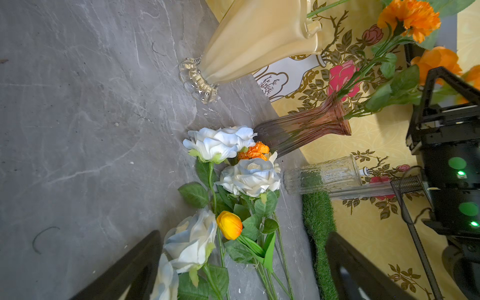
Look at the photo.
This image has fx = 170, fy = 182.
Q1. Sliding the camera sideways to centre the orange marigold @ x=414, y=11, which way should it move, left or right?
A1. right

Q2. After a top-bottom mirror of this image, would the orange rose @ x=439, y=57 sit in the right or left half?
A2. right

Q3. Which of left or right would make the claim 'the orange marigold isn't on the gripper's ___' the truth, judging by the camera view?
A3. left

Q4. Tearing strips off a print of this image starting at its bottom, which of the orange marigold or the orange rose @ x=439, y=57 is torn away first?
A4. the orange rose

